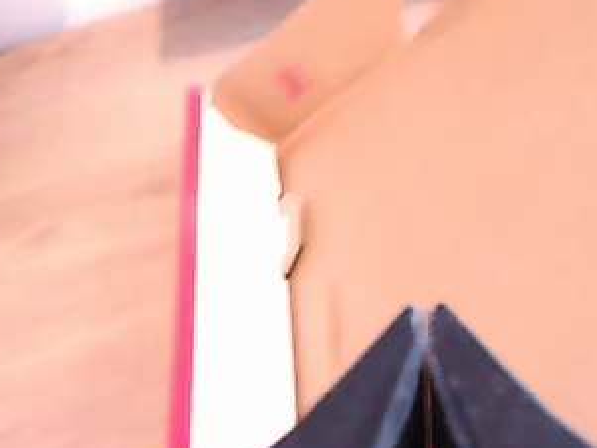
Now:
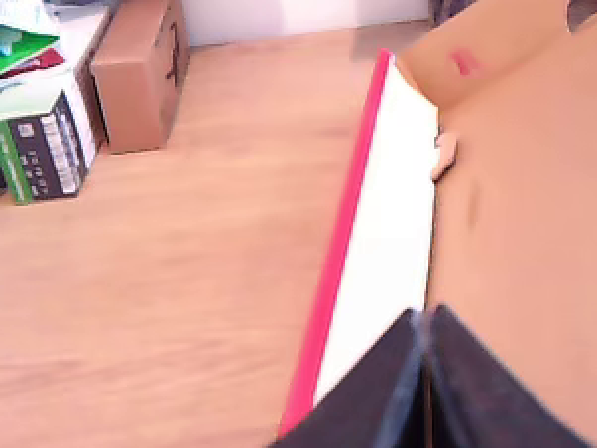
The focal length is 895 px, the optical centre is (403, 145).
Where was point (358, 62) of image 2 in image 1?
[168, 64]
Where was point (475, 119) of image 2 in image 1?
[317, 165]
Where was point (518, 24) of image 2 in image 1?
[348, 35]
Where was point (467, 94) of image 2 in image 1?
[304, 118]
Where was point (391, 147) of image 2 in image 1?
[225, 258]
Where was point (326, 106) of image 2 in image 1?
[139, 144]
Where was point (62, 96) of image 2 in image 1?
out of view
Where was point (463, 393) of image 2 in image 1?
on the gripper
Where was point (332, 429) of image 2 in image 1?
on the gripper
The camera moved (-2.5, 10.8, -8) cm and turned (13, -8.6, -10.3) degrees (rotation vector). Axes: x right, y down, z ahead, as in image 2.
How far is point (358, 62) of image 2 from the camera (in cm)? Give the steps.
In image 1: (168, 64)
Lens distortion: small
With the camera's turn undone = (168, 64) rotated by (-13, 8.6, 10.3) degrees = (306, 239)
Parallax in y = 239 − 62 = 177 px
Pixels from centre = 239 − 145 = 94 px
Depth = (focal length × move down − pixels from centre × move ahead) ÷ parallax = (895 × 10.8 − 94 × (-8)) ÷ 177 = (9666 − (-752)) ÷ 177 = 10418 ÷ 177 = 58.9 cm
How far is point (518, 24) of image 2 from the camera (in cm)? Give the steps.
In image 1: (348, 35)
Lens distortion: small
With the camera's turn undone = (348, 35) rotated by (-13, 8.6, 10.3) degrees = (485, 242)
Parallax in y = 242 − 24 = 218 px
Pixels from centre = 242 − 145 = 97 px
Depth = (focal length × move down − pixels from centre × move ahead) ÷ parallax = (895 × 10.8 − 97 × (-8)) ÷ 218 = (9666 − (-776)) ÷ 218 = 10442 ÷ 218 = 47.9 cm
